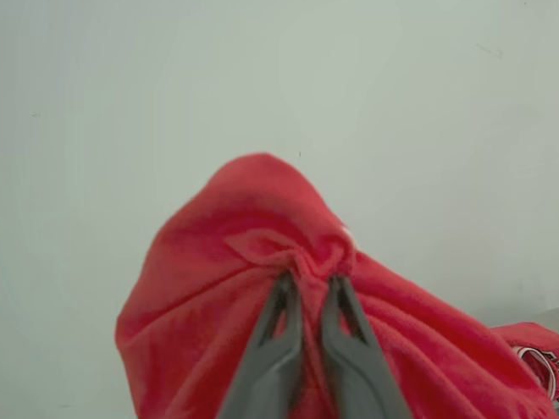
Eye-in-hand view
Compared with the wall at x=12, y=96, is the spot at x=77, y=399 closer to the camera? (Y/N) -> N.
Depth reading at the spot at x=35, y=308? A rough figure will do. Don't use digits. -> Five hundred seventeen millimetres.
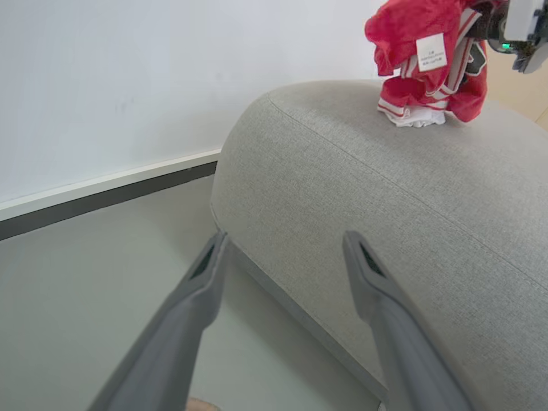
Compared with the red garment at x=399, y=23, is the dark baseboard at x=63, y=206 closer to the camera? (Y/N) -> N.
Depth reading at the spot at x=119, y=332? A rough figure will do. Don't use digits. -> Three hundred eighty-four millimetres.
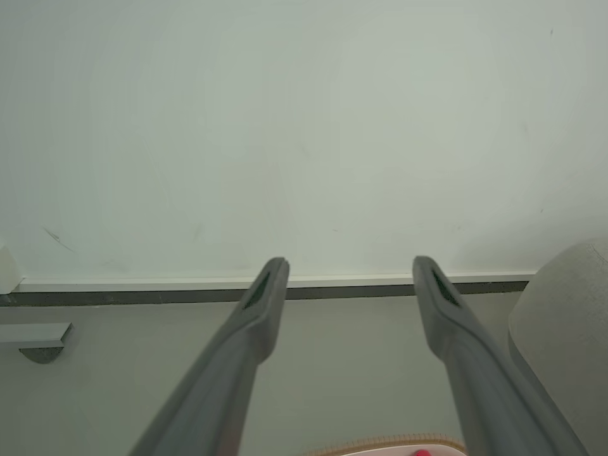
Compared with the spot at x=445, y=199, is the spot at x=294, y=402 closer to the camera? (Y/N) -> Y.
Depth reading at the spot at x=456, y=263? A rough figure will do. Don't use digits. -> Seven hundred eleven millimetres.
